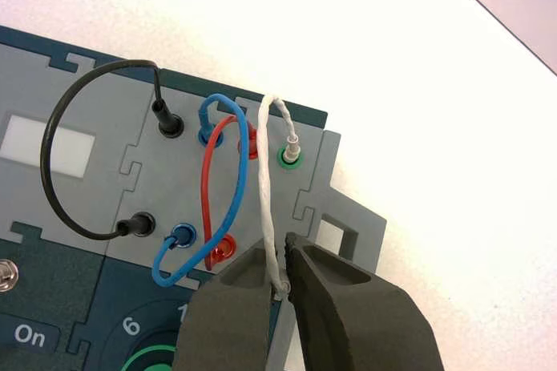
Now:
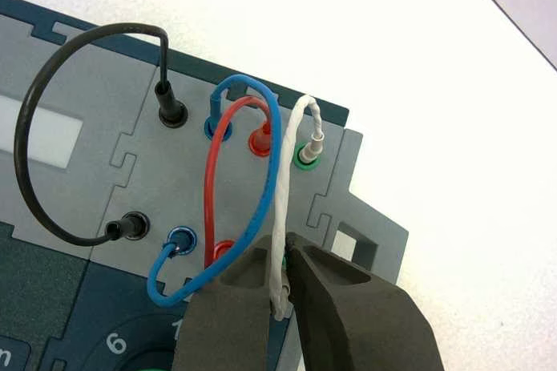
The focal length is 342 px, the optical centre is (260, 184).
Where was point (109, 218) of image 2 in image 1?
[120, 218]
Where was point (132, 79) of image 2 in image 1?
[135, 99]
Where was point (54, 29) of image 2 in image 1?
[68, 59]
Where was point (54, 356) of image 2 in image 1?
[80, 338]
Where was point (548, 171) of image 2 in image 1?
[536, 158]
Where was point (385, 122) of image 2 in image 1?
[374, 120]
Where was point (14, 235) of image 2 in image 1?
[42, 236]
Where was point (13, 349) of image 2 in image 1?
[46, 333]
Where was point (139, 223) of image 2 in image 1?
[146, 222]
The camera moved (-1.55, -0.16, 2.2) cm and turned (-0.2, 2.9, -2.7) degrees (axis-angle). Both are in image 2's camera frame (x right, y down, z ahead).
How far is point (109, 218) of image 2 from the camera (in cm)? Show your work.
Same point in image 1: (120, 218)
Lens distortion: small
Without the rotation = (120, 218) rotated by (0.2, -2.9, 2.7) degrees = (98, 210)
Disparity in x = 98 − 109 = -11 px
Pixels from centre = 98 − 260 = -162 px
Depth = (focal length × move right − pixels from centre × move ahead) / disparity = (342 × (-1.55) − (-162) × 2.2) / (-11) = (-530.1 − (-356.4)) / (-11) = -173.7 / (-11) = 15.8 cm
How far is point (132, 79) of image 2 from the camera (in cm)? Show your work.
Same point in image 1: (135, 99)
Lens distortion: small
Without the rotation = (135, 99) rotated by (0.2, -2.9, 2.7) degrees = (119, 90)
Disparity in x = 119 − 132 = -13 px
Pixels from centre = 119 − 260 = -141 px
Depth = (focal length × move right − pixels from centre × move ahead) / disparity = (342 × (-1.55) − (-141) × 2.2) / (-13) = (-530.1 − (-310.2)) / (-13) = -219.9 / (-13) = 16.9 cm
